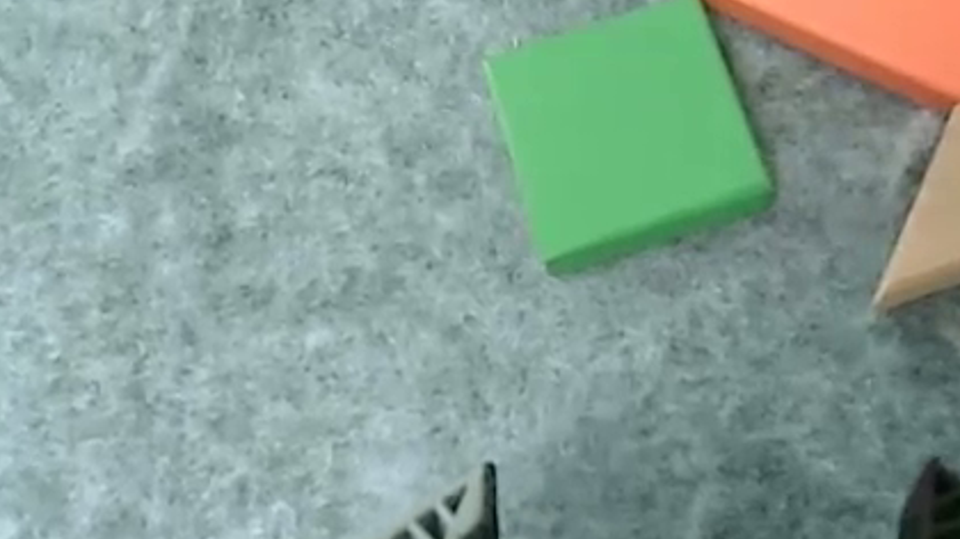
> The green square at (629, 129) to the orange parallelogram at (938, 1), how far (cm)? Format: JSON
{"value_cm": 4.7}
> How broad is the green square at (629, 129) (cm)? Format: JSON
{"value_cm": 3.3}
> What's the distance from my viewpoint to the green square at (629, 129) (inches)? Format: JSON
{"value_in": 5.7}
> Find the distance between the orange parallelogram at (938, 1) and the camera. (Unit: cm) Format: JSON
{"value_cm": 14.7}
